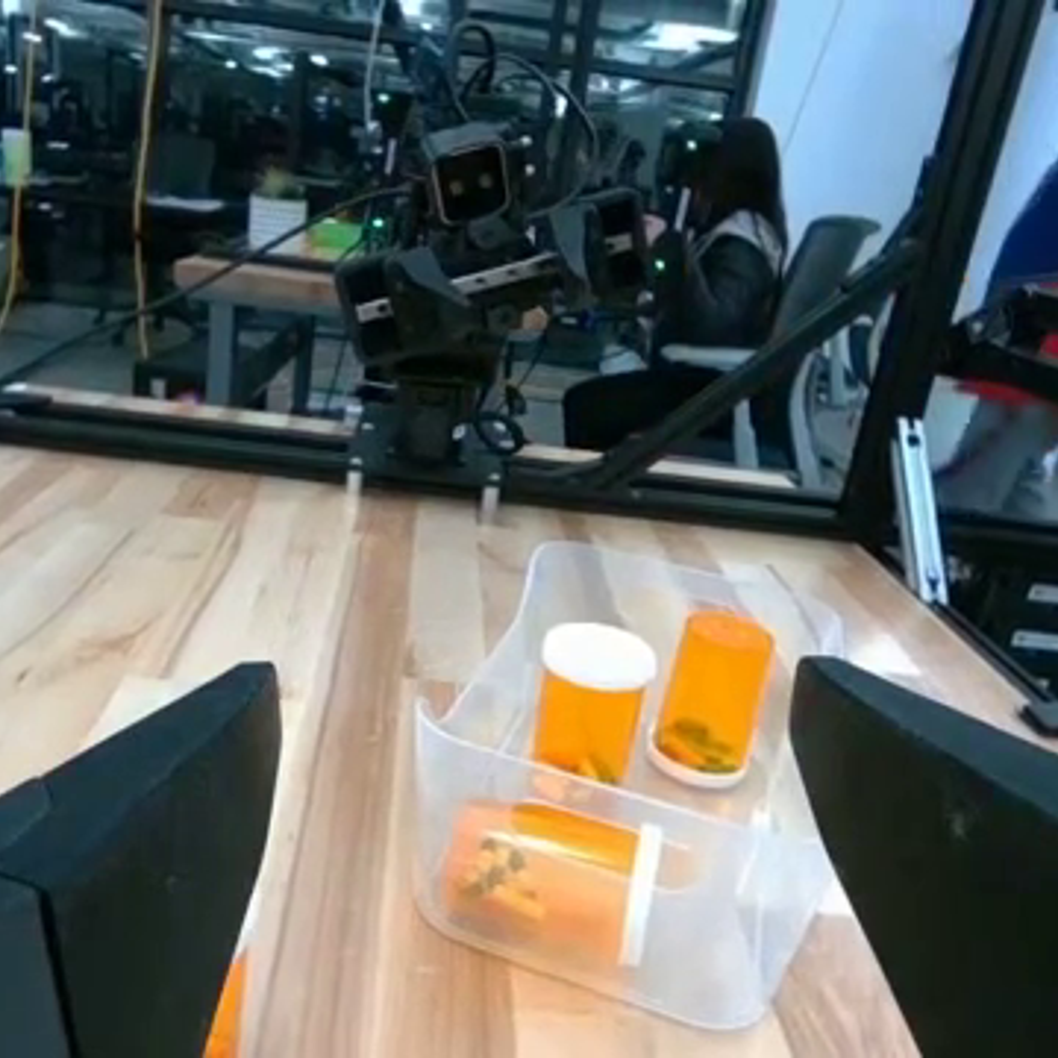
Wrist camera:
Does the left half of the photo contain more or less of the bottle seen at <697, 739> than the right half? less
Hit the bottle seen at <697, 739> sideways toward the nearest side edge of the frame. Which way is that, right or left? right
